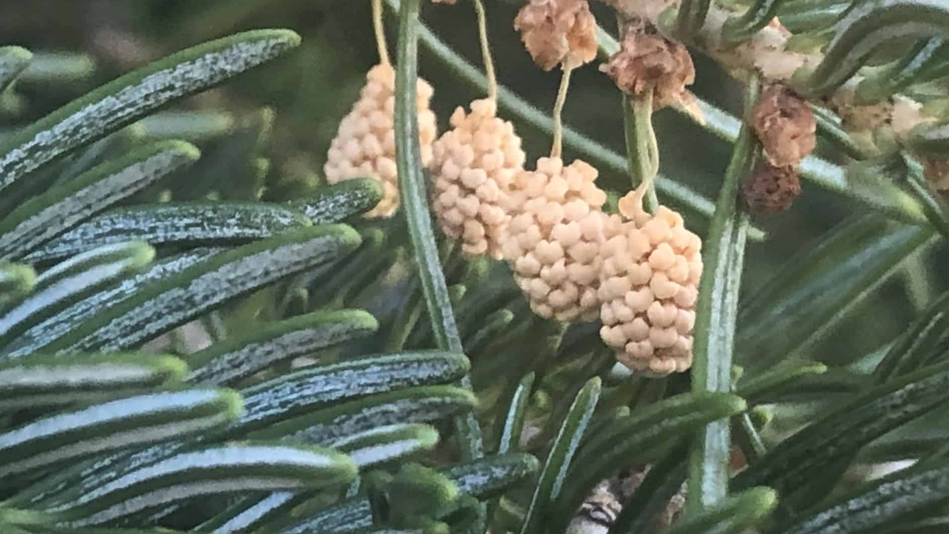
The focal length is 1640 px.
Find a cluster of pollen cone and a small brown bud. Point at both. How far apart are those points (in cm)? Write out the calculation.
Cluster of pollen cone: at (540, 223), depth ≈ 9.3 cm
Small brown bud: at (557, 21), depth ≈ 9.3 cm
Gap in the image plane ≈ 1.1 cm
Depth gap = 9.3 − 9.3 = 0.0 cm
Straight-line distance = √(gap in the image plane² + depth gap²) = √(1.1² + 0.0²) = 1.1 cm
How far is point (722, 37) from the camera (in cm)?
9.2
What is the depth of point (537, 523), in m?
0.09
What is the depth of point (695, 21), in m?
0.09
